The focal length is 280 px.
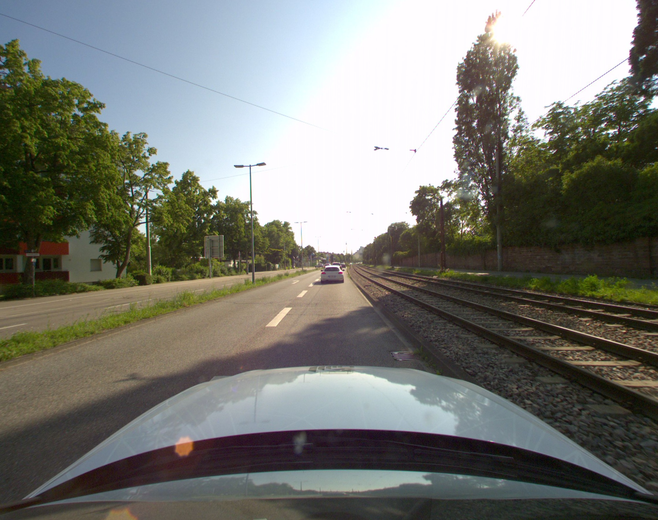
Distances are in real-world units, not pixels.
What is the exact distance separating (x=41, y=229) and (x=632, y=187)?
33595mm

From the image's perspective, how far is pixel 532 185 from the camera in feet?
69.1

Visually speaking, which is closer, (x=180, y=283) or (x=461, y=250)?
(x=180, y=283)

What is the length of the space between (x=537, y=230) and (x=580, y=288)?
37.6ft

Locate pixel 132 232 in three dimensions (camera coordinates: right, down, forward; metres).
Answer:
(-17.83, -2.42, 25.20)

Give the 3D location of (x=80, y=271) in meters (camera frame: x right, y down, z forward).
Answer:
(-23.70, 1.11, 26.46)

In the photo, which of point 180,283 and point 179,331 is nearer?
point 179,331

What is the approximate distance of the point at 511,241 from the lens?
75.2ft

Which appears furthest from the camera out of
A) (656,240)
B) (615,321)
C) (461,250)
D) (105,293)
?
(461,250)

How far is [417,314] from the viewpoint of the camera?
7540mm

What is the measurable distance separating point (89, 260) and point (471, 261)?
3943 cm

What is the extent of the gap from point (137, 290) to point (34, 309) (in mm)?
9575

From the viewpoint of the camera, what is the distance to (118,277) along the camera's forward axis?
2380cm

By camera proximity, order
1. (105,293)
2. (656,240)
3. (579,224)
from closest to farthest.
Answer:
(656,240) < (579,224) < (105,293)

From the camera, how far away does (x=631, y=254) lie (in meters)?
13.8

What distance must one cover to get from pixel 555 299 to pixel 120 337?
12443 mm

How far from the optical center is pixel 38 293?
16735 mm

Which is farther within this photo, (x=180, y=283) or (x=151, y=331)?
(x=180, y=283)

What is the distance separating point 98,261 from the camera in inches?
1093

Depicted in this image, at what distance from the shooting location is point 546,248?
19.3 metres

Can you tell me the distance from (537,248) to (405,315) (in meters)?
18.6

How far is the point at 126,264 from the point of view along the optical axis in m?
24.1

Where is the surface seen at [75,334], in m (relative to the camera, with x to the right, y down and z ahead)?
(-5.33, 1.55, 5.84)
